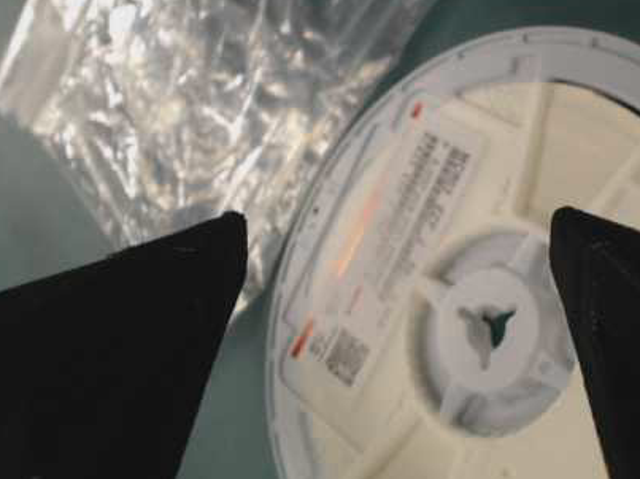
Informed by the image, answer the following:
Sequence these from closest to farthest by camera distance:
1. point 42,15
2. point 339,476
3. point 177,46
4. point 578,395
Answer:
point 578,395, point 339,476, point 177,46, point 42,15

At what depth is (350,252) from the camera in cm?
34.2

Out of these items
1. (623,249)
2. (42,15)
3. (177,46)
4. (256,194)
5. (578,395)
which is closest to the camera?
(623,249)

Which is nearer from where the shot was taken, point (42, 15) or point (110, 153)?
point (110, 153)

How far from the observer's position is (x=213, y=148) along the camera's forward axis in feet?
1.34

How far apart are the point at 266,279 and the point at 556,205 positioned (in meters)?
0.12

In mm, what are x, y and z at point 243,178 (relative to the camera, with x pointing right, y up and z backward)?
(-29, 23, -392)

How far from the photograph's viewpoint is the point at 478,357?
0.976 ft

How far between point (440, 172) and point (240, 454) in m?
0.13

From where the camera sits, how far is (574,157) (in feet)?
0.95

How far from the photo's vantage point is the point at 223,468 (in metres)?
0.37

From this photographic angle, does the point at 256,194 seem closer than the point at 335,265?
No

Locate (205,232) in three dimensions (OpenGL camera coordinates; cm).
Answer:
(-1.6, 0.1, -14.4)

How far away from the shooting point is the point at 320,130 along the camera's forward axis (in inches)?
14.51

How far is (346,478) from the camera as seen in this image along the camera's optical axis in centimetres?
32.2

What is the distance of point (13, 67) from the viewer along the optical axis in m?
0.54

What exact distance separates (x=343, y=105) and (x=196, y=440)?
0.14 meters

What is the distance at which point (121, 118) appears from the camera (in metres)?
0.46

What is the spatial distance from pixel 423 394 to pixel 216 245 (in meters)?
0.18

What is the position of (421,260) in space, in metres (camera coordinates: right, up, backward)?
(0.032, -0.007, -0.321)

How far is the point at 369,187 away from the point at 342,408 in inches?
2.84

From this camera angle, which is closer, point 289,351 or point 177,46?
point 289,351
